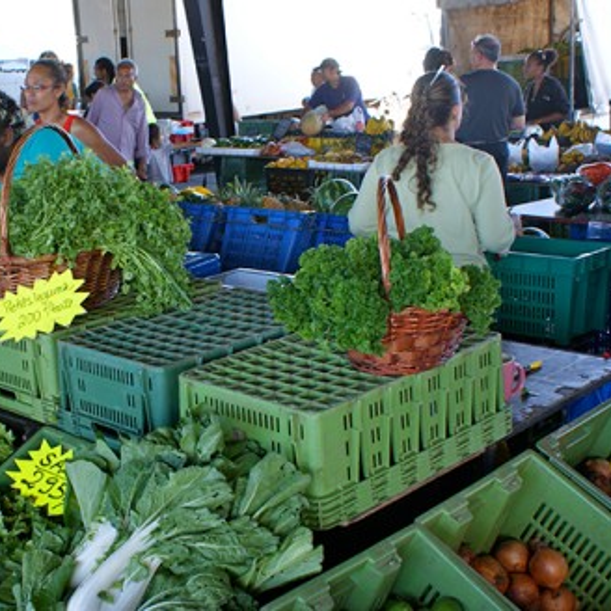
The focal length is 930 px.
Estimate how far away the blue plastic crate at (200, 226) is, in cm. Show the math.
Opposite edges: (202, 202), (202, 252)
Physical size ≈ 27.7 cm
Apparent size = 252 - 202 = 50 px
Depth = focal length * physical size / apparent size = 930 * 27.7 / 50 = 515.2 cm
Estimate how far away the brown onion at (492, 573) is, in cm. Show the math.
Opposite edges: (472, 558), (507, 589)
Physical size ≈ 10.3 cm
Apparent size = sqrt((507 - 472)^2 + (589 - 558)^2) = 47 px
Depth = focal length * physical size / apparent size = 930 * 10.3 / 47 = 203.8 cm
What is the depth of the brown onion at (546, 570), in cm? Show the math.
Opposite edges: (548, 547), (548, 589)
Physical size ≈ 9.4 cm
Apparent size = 589 - 547 = 42 px
Depth = focal length * physical size / apparent size = 930 * 9.4 / 42 = 208.1 cm
